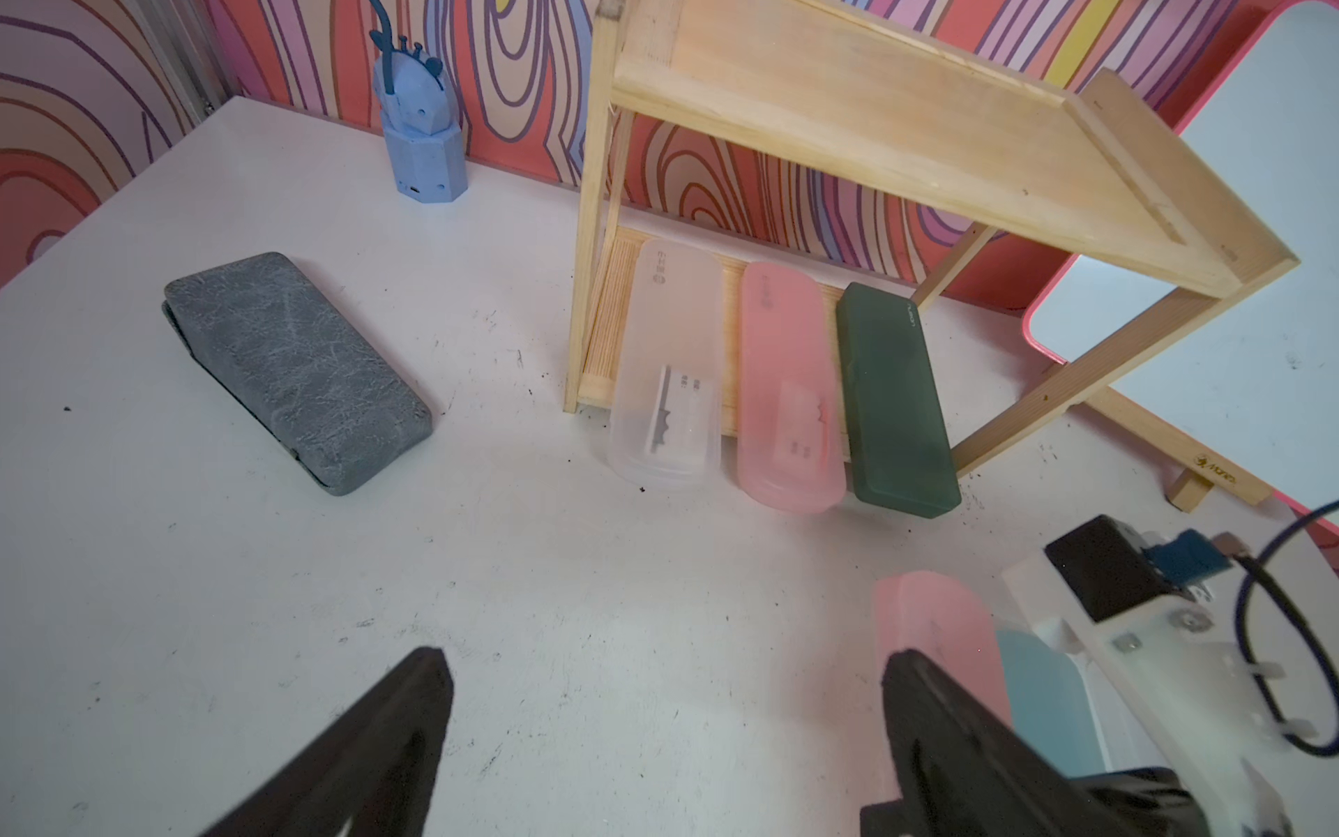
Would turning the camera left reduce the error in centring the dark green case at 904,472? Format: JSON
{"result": "no"}

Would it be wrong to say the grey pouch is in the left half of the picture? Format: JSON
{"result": "no"}

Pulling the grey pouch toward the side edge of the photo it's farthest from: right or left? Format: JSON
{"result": "right"}

